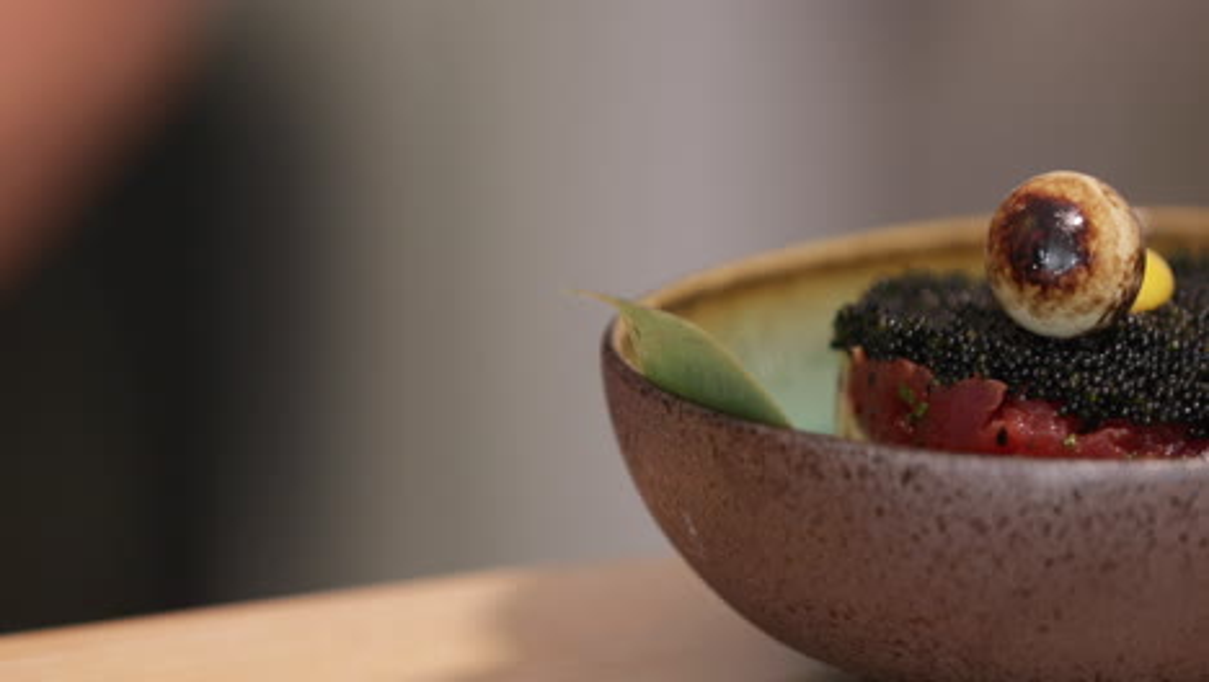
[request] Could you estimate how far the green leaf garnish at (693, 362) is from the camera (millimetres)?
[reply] ~395 mm
